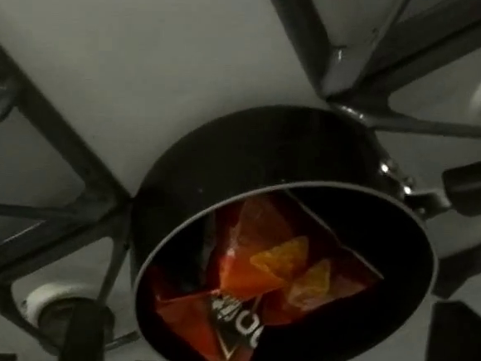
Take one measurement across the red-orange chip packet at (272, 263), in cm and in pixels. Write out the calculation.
Real span ≈ 11.7 cm
Opposite edges: (178, 335), (325, 224)
Apparent span = √((325 - 178)² + (335 - 224)²) = 184 px
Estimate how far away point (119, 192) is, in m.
0.416
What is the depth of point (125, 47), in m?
0.346
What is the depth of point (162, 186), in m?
0.374
